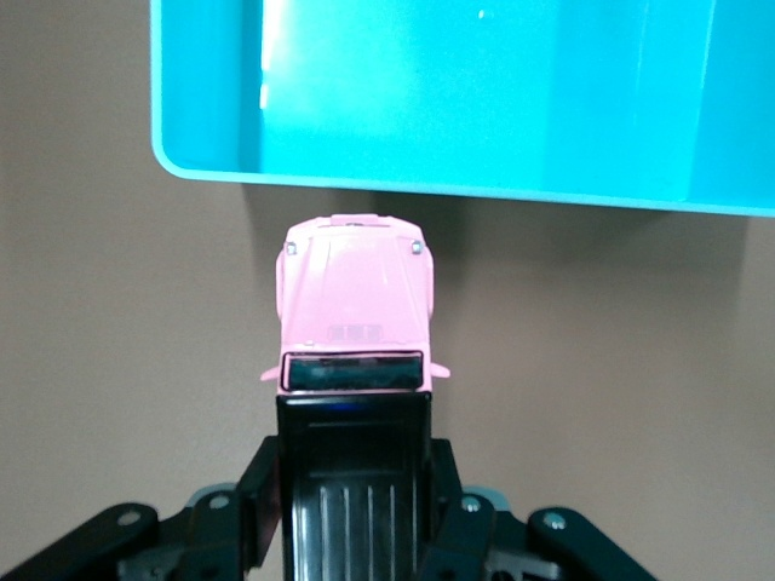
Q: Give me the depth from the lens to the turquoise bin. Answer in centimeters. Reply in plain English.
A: Somewhere near 30.4 cm.
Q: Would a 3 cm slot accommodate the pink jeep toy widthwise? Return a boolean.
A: False
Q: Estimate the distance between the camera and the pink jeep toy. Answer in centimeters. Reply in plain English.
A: The pink jeep toy sits about 15.0 cm away.
